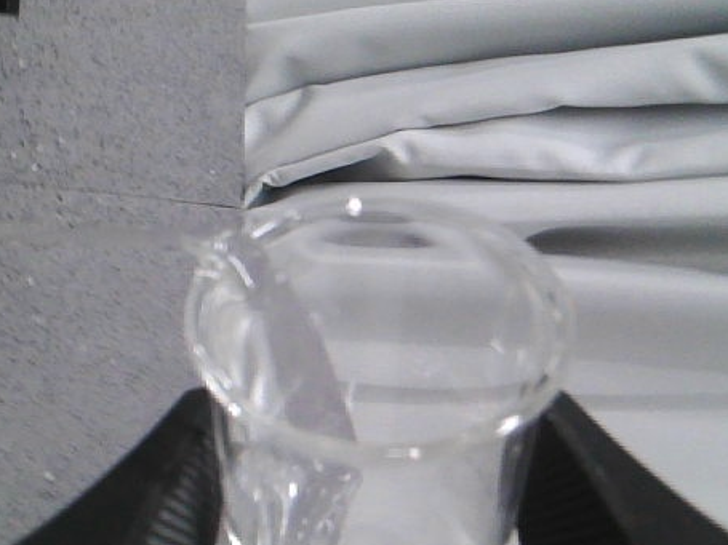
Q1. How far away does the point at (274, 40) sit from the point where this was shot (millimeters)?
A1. Roughly 609 millimeters from the viewpoint.

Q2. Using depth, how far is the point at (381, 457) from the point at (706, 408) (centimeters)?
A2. It's about 54.8 centimeters.

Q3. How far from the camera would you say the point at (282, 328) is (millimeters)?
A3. Estimated at 117 millimeters.

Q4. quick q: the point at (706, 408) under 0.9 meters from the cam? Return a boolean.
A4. True

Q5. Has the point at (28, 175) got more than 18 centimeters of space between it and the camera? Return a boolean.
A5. True

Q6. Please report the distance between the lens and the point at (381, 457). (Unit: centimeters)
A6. About 8.9 centimeters.

